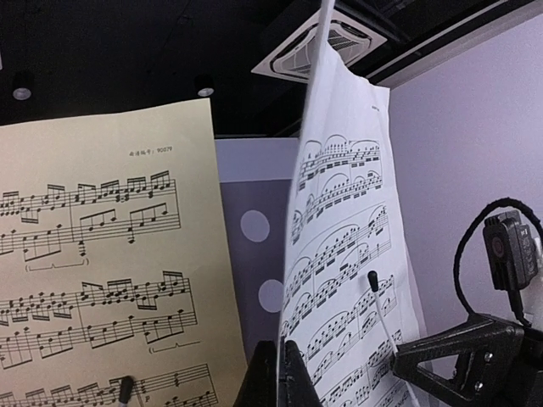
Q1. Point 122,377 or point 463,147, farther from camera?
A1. point 463,147

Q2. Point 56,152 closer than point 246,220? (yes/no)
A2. yes

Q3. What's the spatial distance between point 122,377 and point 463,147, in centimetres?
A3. about 67.5 cm

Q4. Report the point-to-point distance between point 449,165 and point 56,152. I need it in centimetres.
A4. about 67.7 cm

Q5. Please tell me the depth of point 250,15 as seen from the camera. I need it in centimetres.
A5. about 219.5 cm

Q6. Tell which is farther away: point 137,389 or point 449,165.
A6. point 449,165

